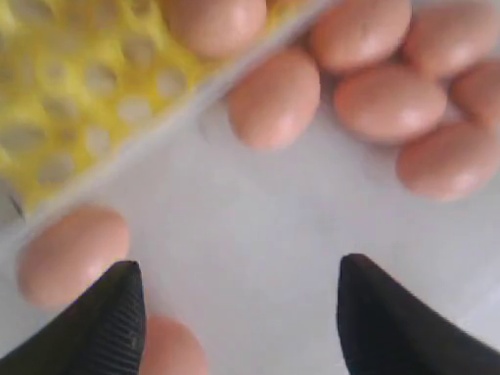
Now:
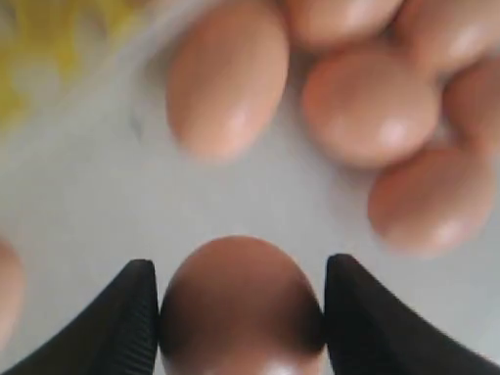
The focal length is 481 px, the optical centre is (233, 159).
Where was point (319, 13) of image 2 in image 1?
[342, 51]
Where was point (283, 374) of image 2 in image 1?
hidden
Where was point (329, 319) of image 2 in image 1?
on the gripper
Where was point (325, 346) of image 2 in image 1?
on the gripper
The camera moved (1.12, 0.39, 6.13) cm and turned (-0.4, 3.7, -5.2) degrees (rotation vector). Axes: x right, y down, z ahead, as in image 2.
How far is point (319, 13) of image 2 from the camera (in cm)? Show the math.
Match in image 1: (342, 51)
Lens distortion: small
With the camera's turn undone = (342, 51) rotated by (0.4, -3.7, 5.2) degrees = (319, 58)
Parallax in y = 58 − 13 = 45 px
Pixels from centre = 58 − 159 = -101 px
Depth = (focal length × move down − pixels from centre × move ahead) ÷ parallax = (481 × 0.39 − (-101) × 6.13) ÷ 45 = (187.59 − (-619.13)) ÷ 45 = 806.72 ÷ 45 = 17.9 cm
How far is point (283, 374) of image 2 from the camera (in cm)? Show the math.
Match in image 1: hidden, so can't triangulate
Depth ≈ 10.8 cm
